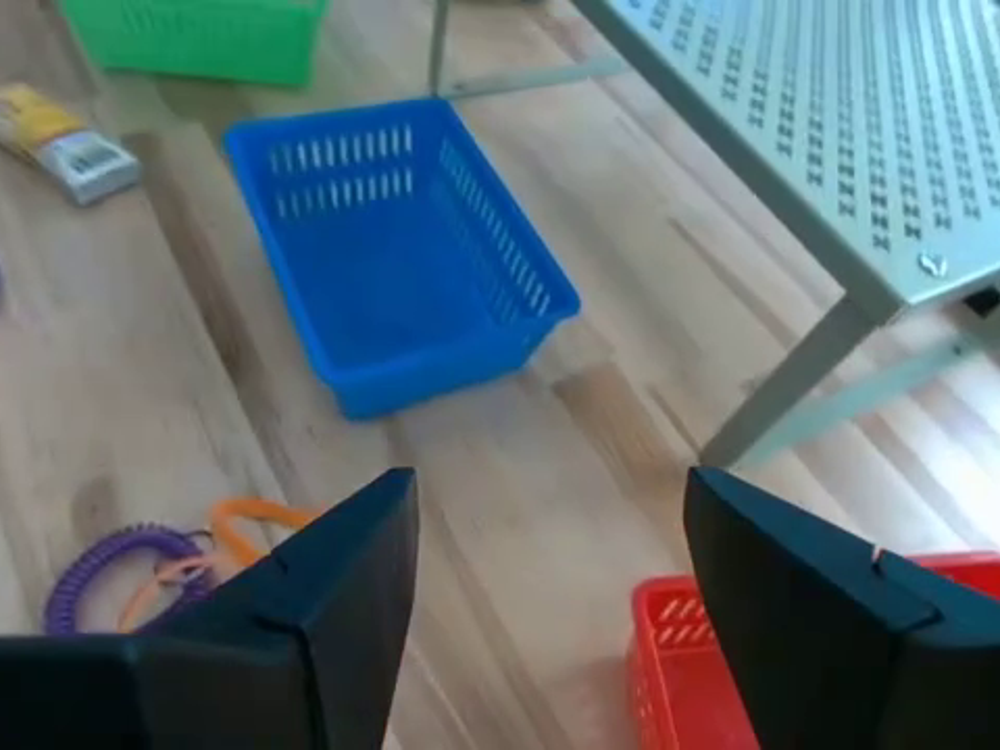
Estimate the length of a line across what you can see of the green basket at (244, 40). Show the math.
Physical size: about 13.7 cm
Edge pixels: (82, 42), (313, 42)
Size in pixels = 313 - 82 = 231 px
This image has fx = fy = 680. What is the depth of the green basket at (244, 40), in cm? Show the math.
Distance = focal length * physical size / size in pixels = 680 * 13.7 / 231 = 40.3 cm
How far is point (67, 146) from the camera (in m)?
0.345
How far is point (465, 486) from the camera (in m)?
0.292
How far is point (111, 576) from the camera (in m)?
0.247
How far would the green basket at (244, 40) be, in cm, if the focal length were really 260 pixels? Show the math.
Distance = focal length * physical size / size in pixels = 260 * 13.7 / 231 = 15.4 cm
